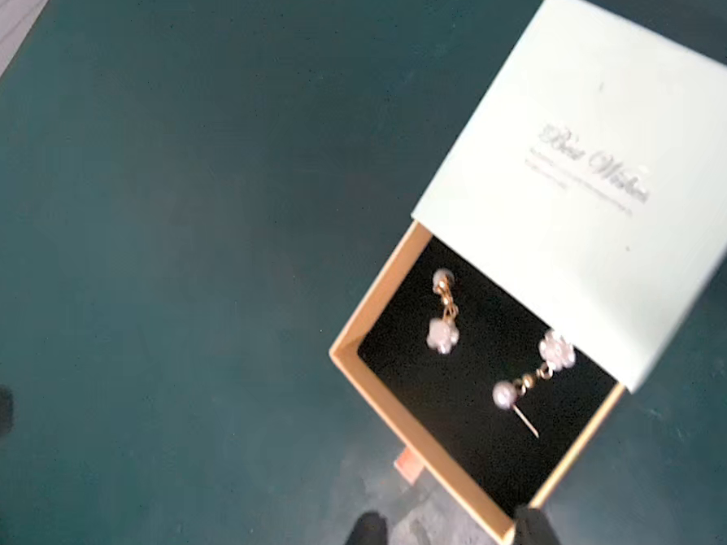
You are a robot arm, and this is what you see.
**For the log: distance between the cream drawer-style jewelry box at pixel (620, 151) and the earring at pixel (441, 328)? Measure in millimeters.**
87 millimeters

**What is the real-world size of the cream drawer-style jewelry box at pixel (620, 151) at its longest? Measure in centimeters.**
15.8 centimeters

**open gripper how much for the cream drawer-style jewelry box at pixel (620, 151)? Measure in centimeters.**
9.1 centimeters

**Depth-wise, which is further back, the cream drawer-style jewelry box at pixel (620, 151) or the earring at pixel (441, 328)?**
The earring

